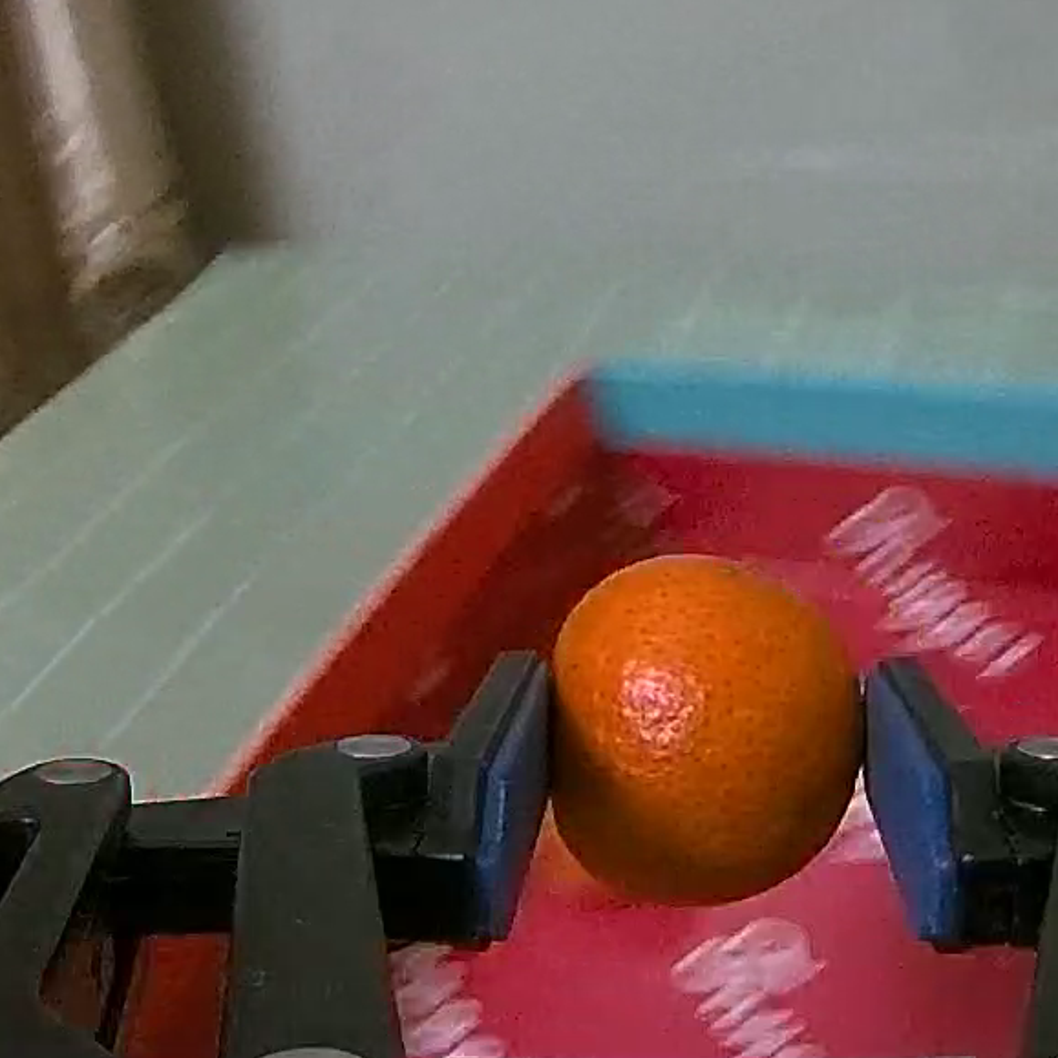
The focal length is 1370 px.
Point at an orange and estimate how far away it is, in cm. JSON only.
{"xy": [708, 717], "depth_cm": 13.0}
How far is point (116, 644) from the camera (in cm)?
33.5
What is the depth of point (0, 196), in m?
0.574
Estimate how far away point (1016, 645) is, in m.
0.301
